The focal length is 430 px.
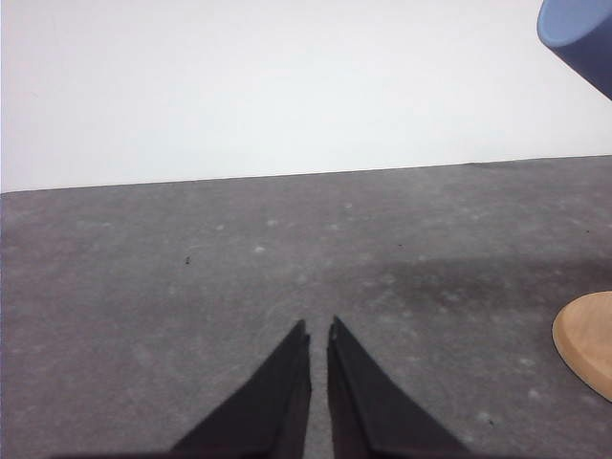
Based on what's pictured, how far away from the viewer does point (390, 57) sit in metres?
0.685

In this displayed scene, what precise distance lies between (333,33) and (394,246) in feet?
1.186

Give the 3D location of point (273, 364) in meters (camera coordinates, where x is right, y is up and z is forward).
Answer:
(-0.010, -0.031, 0.099)

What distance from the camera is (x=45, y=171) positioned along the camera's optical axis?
2.253 ft

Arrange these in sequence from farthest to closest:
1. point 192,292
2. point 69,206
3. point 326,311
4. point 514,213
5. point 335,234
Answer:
point 69,206, point 514,213, point 335,234, point 192,292, point 326,311

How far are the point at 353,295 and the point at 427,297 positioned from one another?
0.224 ft

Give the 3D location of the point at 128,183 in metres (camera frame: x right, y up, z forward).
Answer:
(-0.309, 0.075, 0.712)

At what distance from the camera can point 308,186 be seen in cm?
68.5

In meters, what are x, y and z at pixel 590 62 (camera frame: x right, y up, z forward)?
(0.137, 0.084, 0.219)

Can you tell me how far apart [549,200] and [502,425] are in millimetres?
434

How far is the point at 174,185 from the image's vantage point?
0.702 m

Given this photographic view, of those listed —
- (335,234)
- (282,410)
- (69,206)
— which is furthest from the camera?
(69,206)

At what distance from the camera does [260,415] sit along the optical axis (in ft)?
0.259

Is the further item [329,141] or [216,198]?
[329,141]

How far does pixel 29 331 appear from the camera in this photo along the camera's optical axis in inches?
14.38

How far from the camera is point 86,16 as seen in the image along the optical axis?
0.609 metres

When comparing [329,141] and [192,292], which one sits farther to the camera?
[329,141]

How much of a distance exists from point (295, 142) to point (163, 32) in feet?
0.811

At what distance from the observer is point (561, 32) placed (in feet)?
0.716

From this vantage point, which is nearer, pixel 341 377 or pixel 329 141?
pixel 341 377

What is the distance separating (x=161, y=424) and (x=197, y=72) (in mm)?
530

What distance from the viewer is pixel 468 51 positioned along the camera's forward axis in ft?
2.283

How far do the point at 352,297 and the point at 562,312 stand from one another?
0.175 meters
